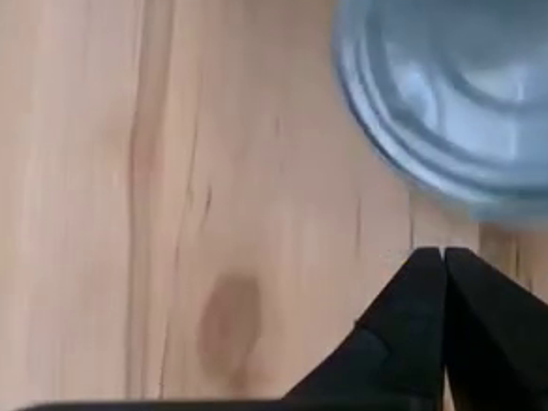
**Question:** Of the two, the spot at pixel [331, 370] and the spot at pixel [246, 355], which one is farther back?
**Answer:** The spot at pixel [246, 355]

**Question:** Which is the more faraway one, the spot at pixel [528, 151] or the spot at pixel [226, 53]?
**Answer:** The spot at pixel [226, 53]

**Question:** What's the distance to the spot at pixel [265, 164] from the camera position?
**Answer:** 17.0 cm

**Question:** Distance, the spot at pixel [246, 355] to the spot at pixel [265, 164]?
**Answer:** 5.1 cm

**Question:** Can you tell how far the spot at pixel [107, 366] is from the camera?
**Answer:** 17.7 cm

